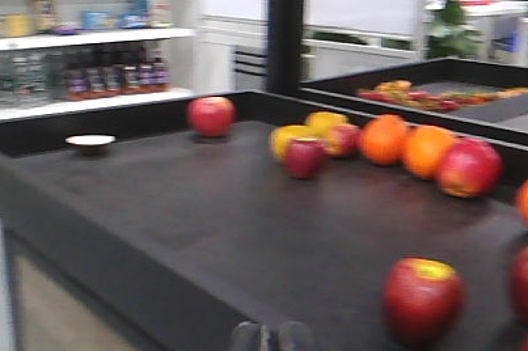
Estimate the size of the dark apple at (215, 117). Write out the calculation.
True span ~ 9.9 cm
Edge pixels: (188, 117), (233, 117)
Apparent span = 233 - 188 = 45 px
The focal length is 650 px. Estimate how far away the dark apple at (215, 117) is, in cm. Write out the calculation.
Distance = focal length * true span / apparent span = 650 * 9.9 / 45 = 143.0 cm
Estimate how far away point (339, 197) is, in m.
1.057
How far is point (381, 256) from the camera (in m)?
0.838
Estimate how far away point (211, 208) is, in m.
0.998
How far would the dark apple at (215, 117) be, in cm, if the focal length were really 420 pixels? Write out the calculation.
Distance = focal length * true span / apparent span = 420 * 9.9 / 45 = 92.4 cm
